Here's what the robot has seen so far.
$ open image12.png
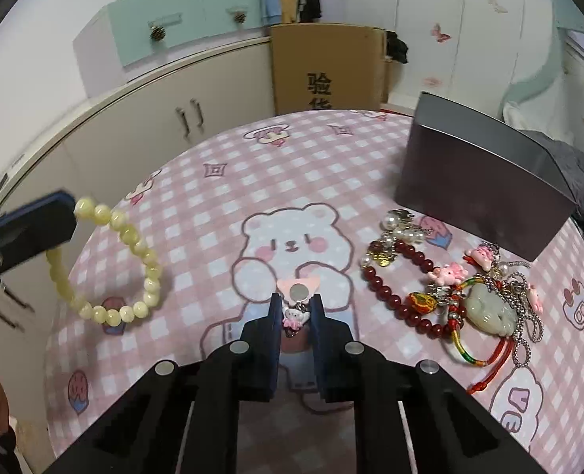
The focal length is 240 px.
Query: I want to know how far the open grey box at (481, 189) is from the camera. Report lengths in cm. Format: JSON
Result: {"result_cm": 12.3}
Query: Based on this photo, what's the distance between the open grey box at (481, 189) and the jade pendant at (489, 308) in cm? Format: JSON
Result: {"result_cm": 7.7}
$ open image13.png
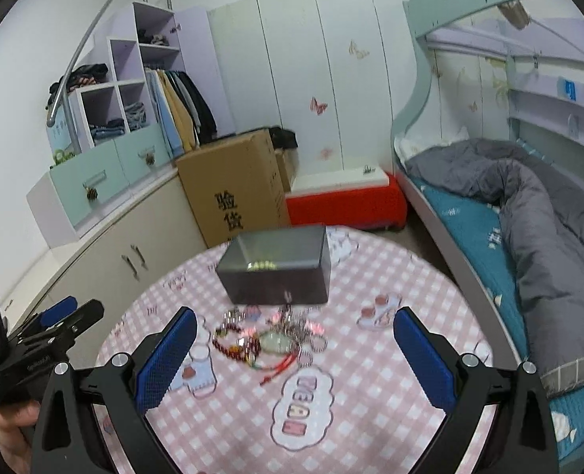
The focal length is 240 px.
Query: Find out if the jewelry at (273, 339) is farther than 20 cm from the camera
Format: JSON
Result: {"result": true}
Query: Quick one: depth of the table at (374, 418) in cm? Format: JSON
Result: {"result_cm": 17.2}
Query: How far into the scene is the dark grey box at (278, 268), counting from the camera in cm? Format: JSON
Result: {"result_cm": 29.0}
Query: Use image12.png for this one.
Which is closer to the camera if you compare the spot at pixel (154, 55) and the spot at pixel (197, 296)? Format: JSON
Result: {"result": "spot at pixel (197, 296)"}
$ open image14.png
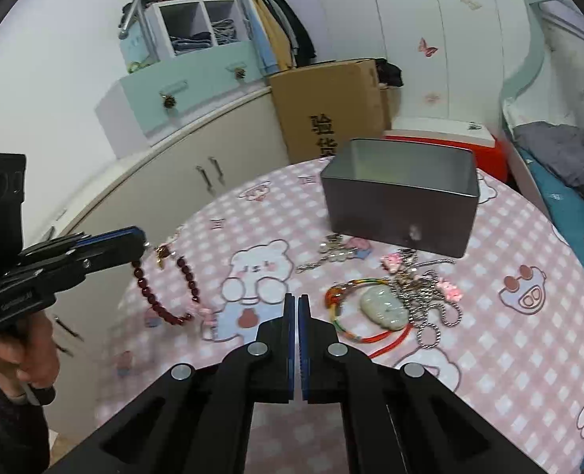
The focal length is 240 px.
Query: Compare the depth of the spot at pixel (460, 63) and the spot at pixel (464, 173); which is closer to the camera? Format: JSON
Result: {"result": "spot at pixel (464, 173)"}
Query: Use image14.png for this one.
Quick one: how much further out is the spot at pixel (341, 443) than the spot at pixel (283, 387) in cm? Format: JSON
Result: {"result_cm": 4.6}
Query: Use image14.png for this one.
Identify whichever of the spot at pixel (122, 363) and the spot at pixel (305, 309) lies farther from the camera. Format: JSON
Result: {"result": "spot at pixel (122, 363)"}
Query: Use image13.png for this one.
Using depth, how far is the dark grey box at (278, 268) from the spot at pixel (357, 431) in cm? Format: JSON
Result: {"result_cm": 20.1}
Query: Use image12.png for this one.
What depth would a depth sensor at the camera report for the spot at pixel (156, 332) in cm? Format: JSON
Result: {"result_cm": 11.9}
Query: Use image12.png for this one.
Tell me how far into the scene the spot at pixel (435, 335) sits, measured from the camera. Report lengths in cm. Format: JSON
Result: {"result_cm": 10.7}
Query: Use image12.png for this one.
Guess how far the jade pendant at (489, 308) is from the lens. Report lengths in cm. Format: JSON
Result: {"result_cm": 10.9}
